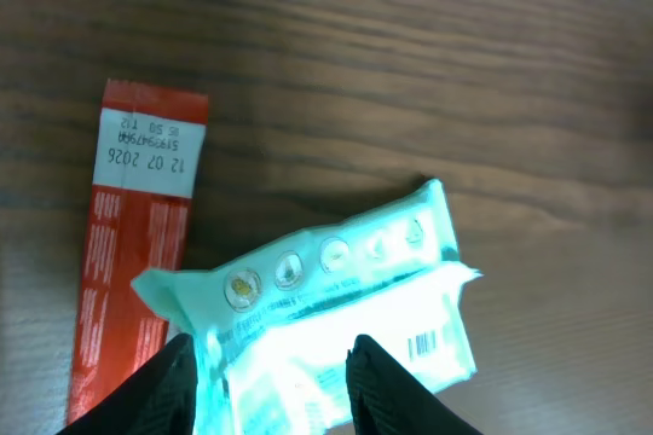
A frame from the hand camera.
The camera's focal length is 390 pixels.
[INFO] Euclidean distance to the green-and-white package at 367,276 from fingertips: 6.0 cm
